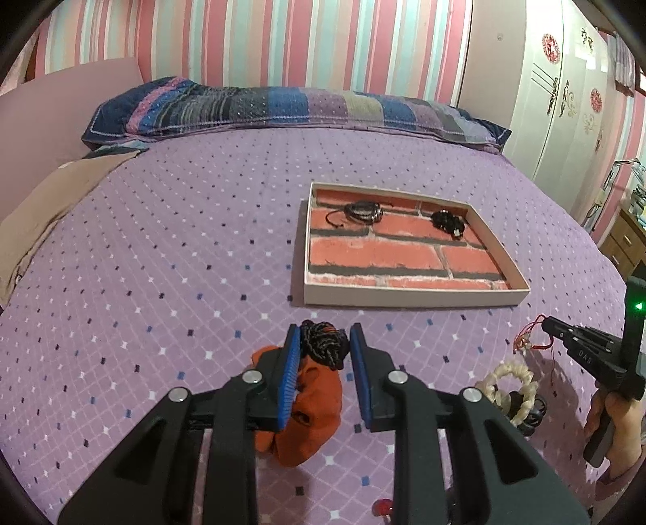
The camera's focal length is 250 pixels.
Q: what depth is pixel (485, 243) at
I need it in centimetres. Reply in plain English.
A: It's about 39.8cm away.
Q: At what distance from the camera does pixel (135, 165) appear? I need it in centimetres. Reply in plain English.
A: I'd say 58.5cm.
Q: Has pixel (206, 306) got more than 40cm of space between it and the camera? Yes or no?
A: no
Q: Work out how far pixel (425, 223) is from the camera's viewpoint. I need it in centimetres. Reply in plain English.
A: Around 42.7cm.
Q: Tell me how far it is between pixel (179, 245) and pixel (485, 243). I need it in centimetres. Reply in plain English.
A: That's roughly 52.8cm.
